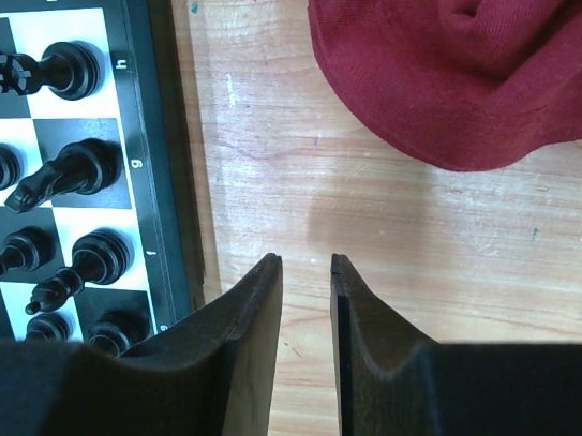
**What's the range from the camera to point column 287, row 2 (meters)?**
about 0.142 m

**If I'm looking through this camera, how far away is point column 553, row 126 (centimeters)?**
about 12.8 cm

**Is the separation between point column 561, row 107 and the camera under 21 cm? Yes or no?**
yes

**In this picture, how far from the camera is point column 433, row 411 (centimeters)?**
about 3.1 cm

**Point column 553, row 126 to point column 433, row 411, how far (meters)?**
about 0.125 m

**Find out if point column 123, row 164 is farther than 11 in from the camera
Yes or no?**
no

